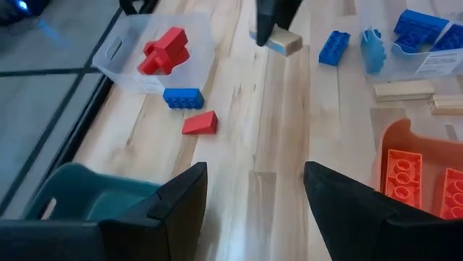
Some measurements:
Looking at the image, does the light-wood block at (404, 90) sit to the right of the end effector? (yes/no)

Yes.

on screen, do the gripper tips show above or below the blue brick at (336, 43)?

Below.

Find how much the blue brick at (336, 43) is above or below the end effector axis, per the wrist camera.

Up by 6.2 centimeters.

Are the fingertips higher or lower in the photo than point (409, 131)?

Lower.

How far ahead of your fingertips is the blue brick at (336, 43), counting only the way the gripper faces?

About 33.8 centimeters.

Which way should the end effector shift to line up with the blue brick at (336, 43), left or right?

Right.

